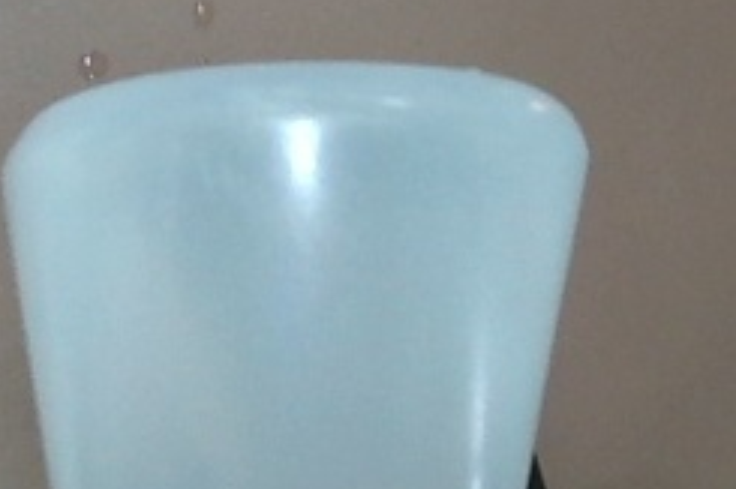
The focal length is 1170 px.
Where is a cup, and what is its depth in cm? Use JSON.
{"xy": [295, 265], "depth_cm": 12.4}
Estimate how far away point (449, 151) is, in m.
0.13
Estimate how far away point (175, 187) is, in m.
0.13
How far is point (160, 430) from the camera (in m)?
0.12
